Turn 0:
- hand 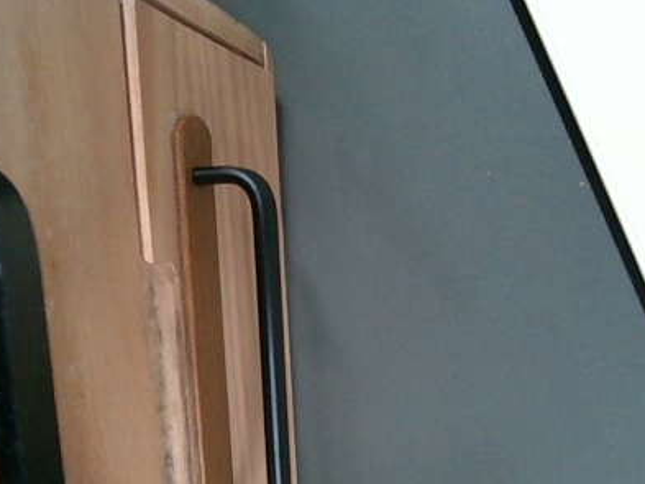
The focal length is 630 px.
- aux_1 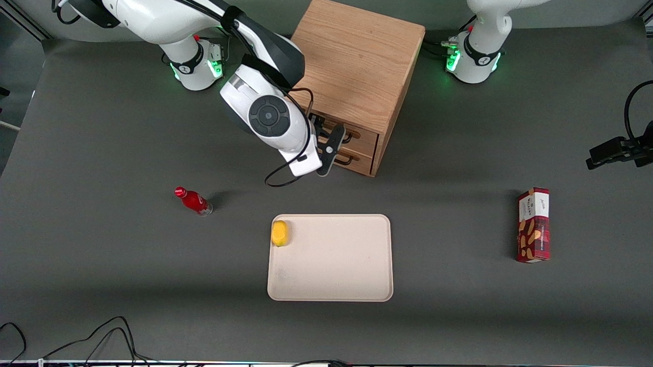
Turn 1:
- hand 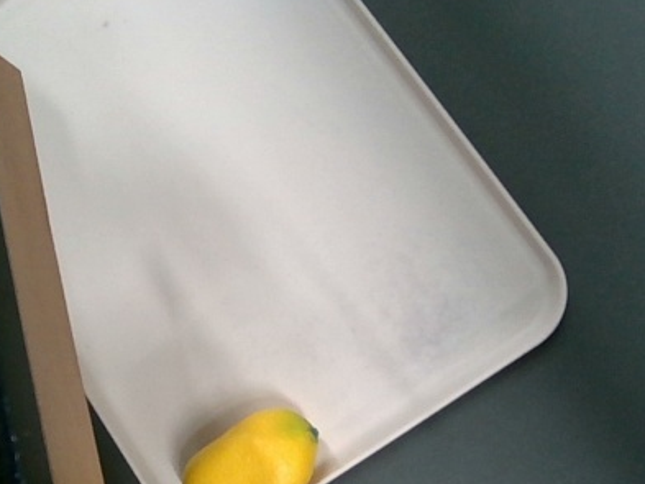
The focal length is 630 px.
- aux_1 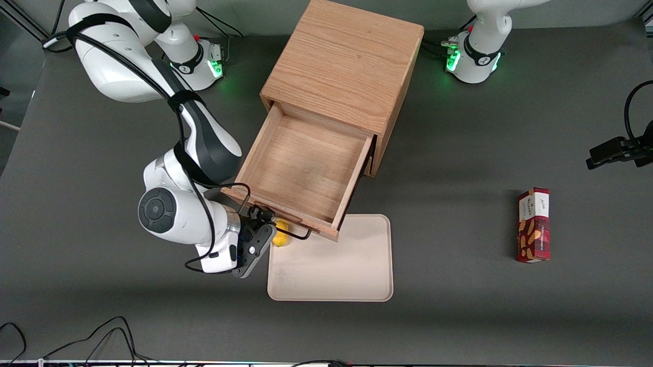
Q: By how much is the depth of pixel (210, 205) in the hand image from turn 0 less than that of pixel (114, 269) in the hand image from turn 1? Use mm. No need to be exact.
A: 111 mm
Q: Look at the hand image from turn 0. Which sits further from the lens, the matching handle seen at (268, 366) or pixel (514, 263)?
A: pixel (514, 263)
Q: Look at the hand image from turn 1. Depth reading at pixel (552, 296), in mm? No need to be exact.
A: 361 mm
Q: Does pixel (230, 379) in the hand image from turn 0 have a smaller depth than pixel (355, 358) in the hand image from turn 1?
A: yes
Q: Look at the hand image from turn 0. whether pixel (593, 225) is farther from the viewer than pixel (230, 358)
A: yes
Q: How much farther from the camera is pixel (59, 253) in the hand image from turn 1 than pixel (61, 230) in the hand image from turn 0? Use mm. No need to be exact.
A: 209 mm
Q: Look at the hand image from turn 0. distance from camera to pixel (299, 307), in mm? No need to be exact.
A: 395 mm
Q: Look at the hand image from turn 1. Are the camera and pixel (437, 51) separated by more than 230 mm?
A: yes
